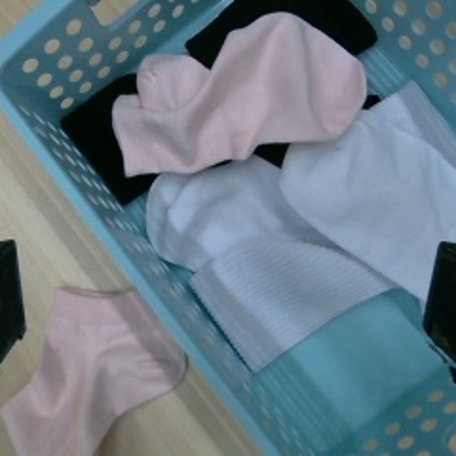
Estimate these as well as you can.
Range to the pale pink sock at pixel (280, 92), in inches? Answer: 9.0 inches or so.
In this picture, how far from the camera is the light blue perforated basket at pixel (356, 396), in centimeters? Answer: It's 24.9 centimeters away.
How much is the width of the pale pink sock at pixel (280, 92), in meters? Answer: 0.062 meters wide.
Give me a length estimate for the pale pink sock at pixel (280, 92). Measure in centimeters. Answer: It's 14.4 centimeters long.
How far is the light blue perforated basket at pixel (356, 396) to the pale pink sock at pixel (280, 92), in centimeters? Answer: Estimated: 18.6 centimeters.
